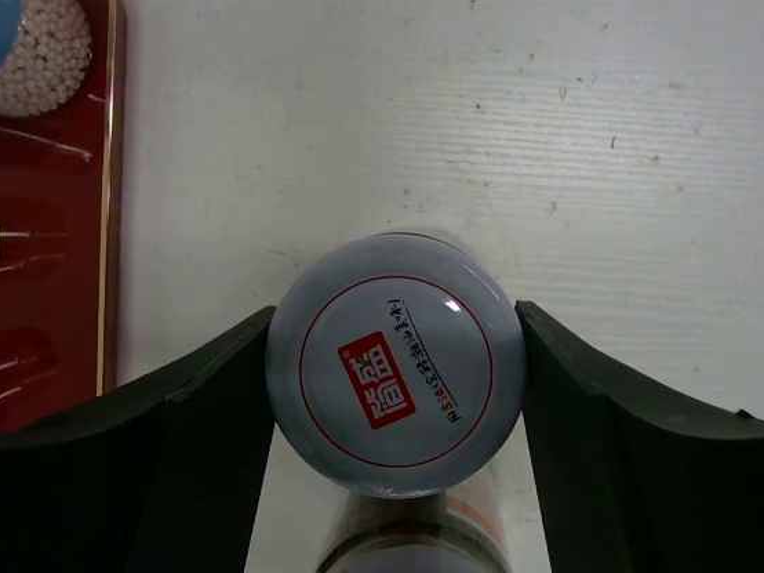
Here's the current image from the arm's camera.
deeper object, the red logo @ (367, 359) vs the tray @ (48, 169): The tray.
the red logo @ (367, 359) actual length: 20 mm.
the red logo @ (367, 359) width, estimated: 11 mm.
